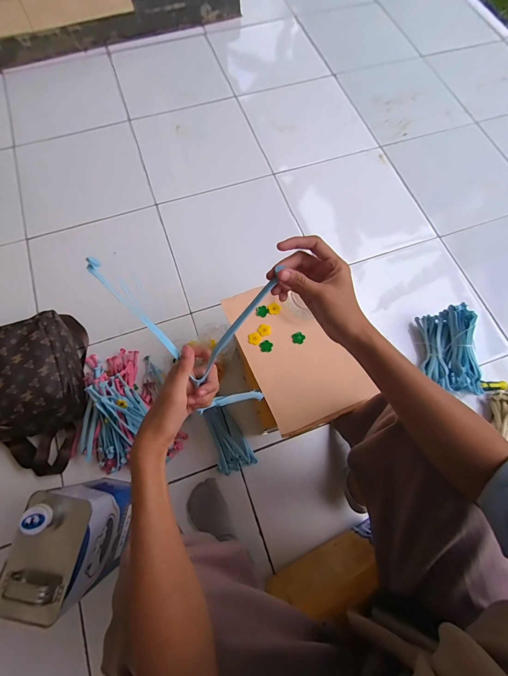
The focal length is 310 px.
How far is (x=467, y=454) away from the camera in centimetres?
31.1

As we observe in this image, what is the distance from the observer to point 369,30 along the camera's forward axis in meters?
1.45

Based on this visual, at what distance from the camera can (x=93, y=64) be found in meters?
1.17

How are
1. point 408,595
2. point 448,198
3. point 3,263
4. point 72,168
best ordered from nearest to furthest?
1. point 408,595
2. point 72,168
3. point 3,263
4. point 448,198

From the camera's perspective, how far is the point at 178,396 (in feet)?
1.06

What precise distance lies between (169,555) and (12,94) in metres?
1.57

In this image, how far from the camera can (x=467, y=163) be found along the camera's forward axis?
1123 mm

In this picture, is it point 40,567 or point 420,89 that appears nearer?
point 40,567

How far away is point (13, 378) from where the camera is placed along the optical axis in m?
0.65

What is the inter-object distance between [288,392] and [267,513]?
1.095ft

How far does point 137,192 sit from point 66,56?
58.9 cm

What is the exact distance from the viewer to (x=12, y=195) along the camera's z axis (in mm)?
1152

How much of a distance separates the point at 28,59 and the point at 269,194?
1.02 m

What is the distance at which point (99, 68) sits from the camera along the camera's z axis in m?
1.17

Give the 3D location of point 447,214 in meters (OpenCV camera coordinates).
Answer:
(0.848, -0.540, 1.377)

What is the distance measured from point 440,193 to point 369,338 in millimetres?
1344

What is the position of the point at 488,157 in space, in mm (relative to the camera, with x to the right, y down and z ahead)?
(779, -598, 1045)

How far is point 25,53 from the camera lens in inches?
43.97

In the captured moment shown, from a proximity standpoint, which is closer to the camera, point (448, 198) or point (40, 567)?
point (40, 567)

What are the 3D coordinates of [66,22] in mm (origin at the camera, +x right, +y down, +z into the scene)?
(-649, -1091, 1089)

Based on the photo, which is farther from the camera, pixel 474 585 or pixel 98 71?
pixel 98 71

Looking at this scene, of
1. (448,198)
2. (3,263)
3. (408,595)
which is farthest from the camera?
(448,198)

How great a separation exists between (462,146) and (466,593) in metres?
1.32
